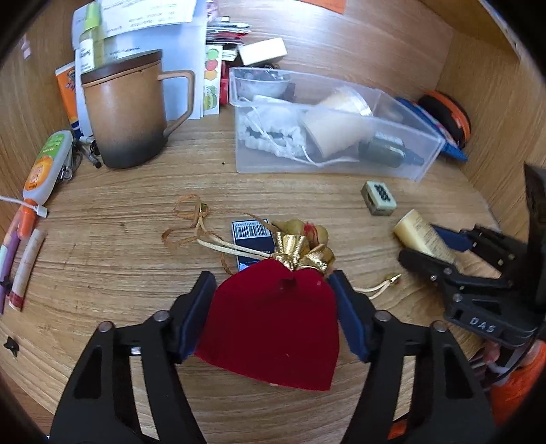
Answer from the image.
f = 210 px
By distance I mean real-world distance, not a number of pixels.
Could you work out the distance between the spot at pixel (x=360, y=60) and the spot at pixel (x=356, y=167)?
My estimate is 31.4 cm.
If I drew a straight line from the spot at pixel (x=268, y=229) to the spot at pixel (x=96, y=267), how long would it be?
It comes to 13.7 cm.
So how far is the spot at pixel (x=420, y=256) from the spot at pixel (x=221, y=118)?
My estimate is 29.2 cm.
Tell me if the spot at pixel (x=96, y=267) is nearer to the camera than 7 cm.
nope
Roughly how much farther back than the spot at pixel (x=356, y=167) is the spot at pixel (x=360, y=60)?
Close to 10.6 cm.
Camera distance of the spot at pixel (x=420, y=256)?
About 13.6 cm.
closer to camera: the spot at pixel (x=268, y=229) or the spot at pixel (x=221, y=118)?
The spot at pixel (x=268, y=229).
